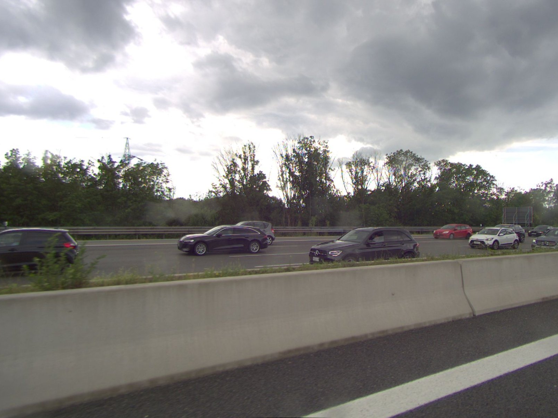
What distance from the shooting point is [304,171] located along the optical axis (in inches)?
3026

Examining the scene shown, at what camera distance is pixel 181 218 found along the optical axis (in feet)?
231

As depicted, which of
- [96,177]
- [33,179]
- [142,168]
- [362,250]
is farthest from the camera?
[142,168]

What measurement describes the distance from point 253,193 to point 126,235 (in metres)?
45.2

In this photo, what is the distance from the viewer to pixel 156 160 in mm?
65759

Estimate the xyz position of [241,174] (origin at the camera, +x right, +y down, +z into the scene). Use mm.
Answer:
(-7442, -6604, 68212)

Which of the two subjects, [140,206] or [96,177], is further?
[140,206]

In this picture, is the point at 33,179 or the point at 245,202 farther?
the point at 245,202

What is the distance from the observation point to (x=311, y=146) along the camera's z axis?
67040 mm

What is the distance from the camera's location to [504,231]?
24008 mm

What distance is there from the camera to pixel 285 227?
3289cm

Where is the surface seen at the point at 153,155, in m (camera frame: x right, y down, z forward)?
(-23.40, -9.55, 65.30)

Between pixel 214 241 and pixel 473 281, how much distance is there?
45.3ft

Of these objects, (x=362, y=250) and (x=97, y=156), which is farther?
(x=97, y=156)

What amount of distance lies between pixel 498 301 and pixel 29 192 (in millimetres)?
56089

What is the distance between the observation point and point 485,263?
18.4ft

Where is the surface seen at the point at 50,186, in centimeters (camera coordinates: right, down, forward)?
(-3426, -317, 5297)

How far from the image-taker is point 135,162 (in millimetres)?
63738

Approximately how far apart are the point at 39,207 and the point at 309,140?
50.4 meters

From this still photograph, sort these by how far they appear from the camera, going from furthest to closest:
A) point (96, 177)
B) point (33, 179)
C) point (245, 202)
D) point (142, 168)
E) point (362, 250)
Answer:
point (245, 202) > point (142, 168) > point (96, 177) > point (33, 179) > point (362, 250)

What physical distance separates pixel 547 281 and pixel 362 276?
4.63m

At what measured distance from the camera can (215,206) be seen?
216ft

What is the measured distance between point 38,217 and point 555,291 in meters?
58.0
